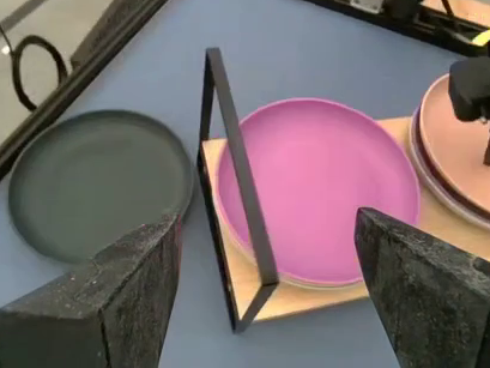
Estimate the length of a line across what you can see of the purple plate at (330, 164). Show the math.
Real span: about 19.0 cm
Edge pixels: (313, 98), (361, 279)
Span in pixels = sqrt((361 - 313)^2 + (279 - 98)^2) = 187 px
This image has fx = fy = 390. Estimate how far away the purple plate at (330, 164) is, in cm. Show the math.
Distance = focal length * real span / span in pixels = 390 * 19.0 / 187 = 39.6 cm
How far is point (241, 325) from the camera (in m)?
0.34
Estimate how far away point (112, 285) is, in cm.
6.2
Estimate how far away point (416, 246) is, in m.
0.08
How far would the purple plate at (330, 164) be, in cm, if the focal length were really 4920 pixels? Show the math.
Distance = focal length * real span / span in pixels = 4920 * 19.0 / 187 = 499.9 cm
